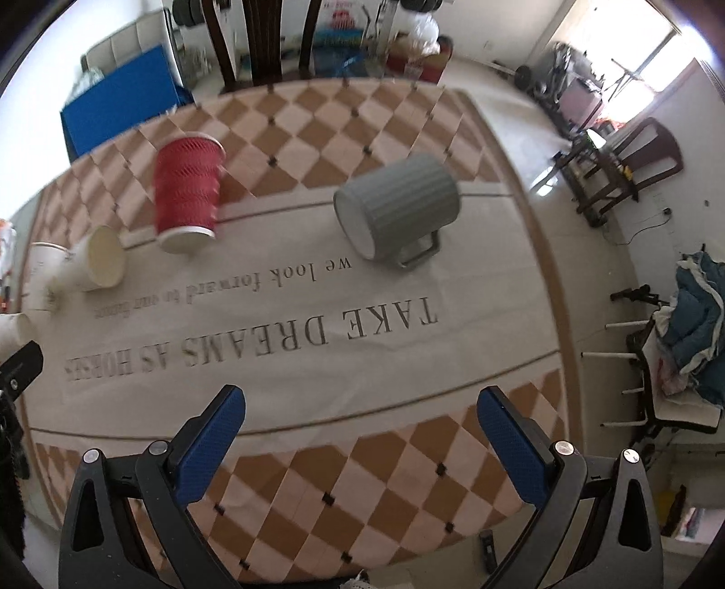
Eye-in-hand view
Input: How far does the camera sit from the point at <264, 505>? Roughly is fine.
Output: 224 mm
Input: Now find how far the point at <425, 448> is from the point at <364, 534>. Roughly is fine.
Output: 121 mm
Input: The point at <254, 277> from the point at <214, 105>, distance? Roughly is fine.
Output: 323 mm
